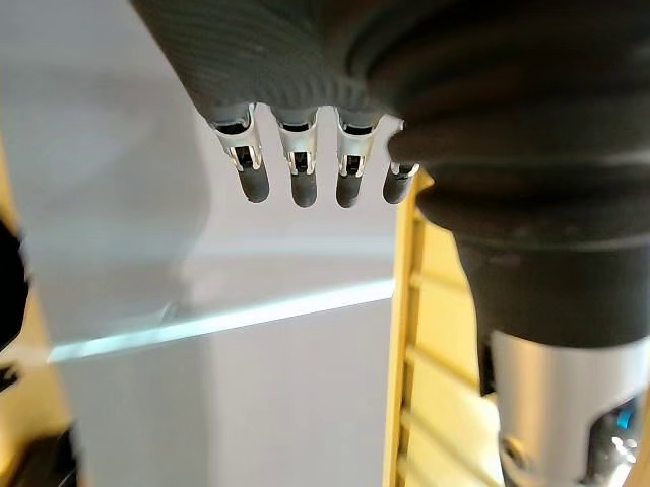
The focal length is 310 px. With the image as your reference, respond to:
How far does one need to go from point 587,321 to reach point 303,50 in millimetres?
80

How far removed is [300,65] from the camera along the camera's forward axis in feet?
0.239

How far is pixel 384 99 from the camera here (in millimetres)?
69

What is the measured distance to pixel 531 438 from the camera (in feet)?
0.255

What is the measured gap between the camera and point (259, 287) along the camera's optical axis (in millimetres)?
662

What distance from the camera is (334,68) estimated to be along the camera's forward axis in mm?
72

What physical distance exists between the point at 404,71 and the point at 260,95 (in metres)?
0.045

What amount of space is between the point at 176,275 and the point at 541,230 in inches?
24.69

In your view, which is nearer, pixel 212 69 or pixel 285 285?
pixel 212 69

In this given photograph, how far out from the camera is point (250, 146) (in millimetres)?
135

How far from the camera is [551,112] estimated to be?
47mm

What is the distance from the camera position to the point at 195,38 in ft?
0.214

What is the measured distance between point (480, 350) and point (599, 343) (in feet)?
0.091

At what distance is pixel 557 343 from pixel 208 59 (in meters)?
0.099

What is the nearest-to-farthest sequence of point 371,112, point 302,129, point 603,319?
point 603,319
point 371,112
point 302,129

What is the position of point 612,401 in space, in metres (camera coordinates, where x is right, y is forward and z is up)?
(0.059, 0.065, -0.031)

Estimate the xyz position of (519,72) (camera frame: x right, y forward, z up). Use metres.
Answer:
(0.028, 0.047, 0.028)

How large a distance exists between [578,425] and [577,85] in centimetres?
7.2

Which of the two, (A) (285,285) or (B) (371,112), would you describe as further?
(A) (285,285)

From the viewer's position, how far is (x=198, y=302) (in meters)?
0.610

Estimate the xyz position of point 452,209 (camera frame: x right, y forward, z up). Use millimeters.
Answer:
(25, 66, 10)

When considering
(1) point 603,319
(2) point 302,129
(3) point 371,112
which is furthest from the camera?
(2) point 302,129

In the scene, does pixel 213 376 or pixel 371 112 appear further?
pixel 213 376
